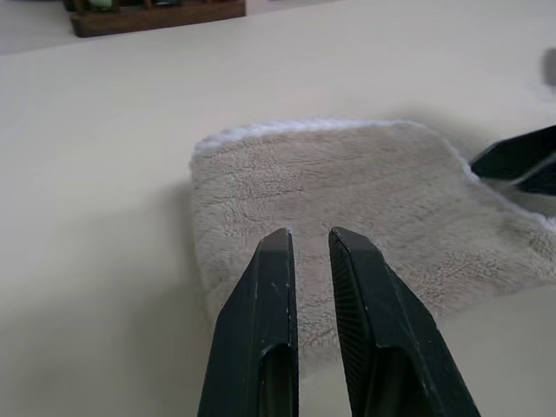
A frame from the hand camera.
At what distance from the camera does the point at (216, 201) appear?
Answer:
Roughly 0.169 metres.
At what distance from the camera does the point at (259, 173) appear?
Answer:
Roughly 0.182 metres.
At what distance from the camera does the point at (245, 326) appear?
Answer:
Roughly 0.062 metres.
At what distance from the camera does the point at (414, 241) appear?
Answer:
Roughly 0.168 metres.
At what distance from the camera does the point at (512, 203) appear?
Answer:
Roughly 0.193 metres.
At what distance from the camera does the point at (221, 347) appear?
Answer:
Roughly 0.059 metres.
